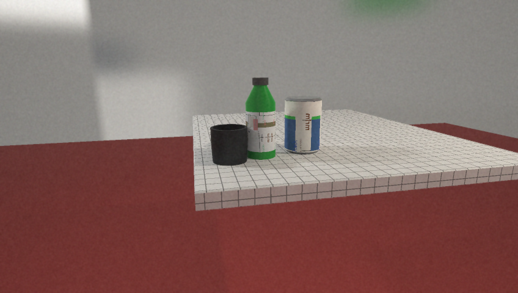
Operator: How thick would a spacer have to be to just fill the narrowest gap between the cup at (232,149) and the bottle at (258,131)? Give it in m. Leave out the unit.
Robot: 0.004
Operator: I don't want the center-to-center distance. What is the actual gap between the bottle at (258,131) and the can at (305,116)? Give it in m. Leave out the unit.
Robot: 0.029
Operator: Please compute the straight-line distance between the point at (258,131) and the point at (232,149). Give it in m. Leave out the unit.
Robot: 0.064
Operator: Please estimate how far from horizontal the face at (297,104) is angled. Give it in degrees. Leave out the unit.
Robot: 89
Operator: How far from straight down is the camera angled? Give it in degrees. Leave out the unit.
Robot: 76
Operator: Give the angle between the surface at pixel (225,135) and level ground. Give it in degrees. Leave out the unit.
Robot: 90
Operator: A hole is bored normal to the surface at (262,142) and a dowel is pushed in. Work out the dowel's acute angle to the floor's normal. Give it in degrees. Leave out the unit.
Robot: 90
